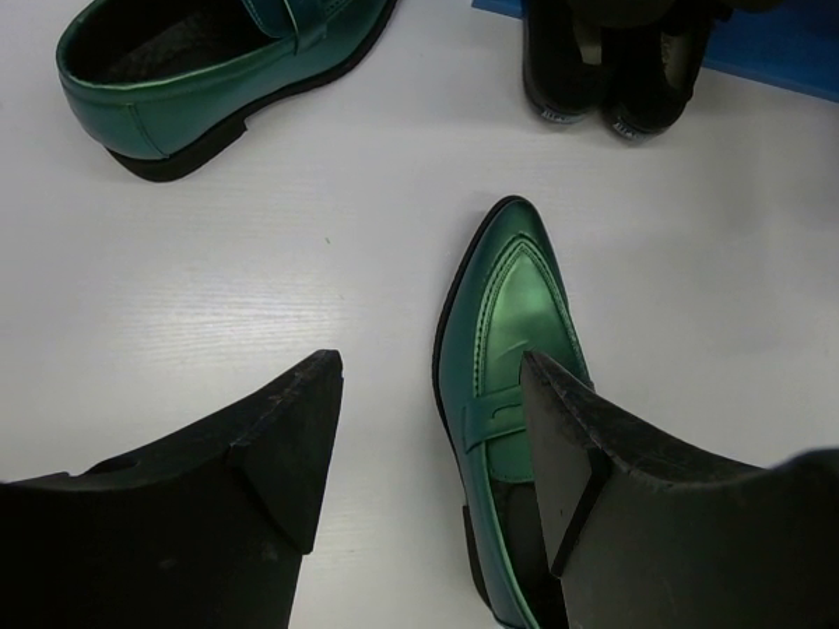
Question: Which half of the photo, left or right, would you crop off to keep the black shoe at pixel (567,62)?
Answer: left

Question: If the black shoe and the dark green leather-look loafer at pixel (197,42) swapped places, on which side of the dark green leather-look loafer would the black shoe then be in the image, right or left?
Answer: left

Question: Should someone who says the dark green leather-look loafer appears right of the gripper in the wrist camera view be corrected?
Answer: yes

